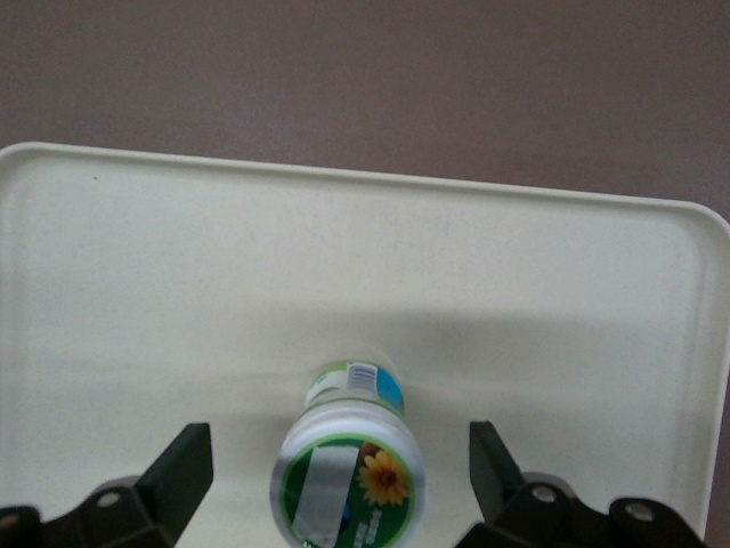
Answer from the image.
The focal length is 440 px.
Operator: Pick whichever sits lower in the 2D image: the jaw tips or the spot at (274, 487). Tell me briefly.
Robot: The spot at (274, 487) is lower in the 2D image.
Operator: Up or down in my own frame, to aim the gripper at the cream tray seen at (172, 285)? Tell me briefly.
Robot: Move up.
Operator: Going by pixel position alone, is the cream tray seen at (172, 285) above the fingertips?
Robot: Yes.
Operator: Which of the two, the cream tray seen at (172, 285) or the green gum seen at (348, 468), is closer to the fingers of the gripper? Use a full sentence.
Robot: Looking at the cream tray seen at (172, 285) and the green gum seen at (348, 468), the one closer to the robot's fingers is the green gum.
